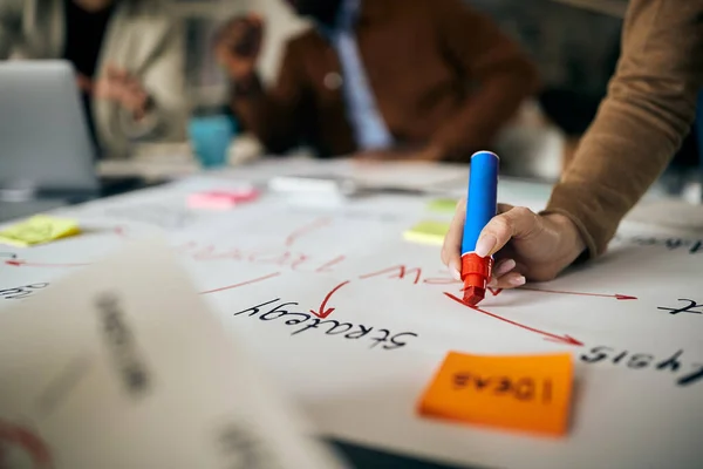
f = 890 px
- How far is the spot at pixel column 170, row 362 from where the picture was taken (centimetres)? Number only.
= 42.7
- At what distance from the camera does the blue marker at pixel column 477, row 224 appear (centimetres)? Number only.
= 64.4
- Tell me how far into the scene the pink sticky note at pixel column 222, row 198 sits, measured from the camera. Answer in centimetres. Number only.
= 94.7
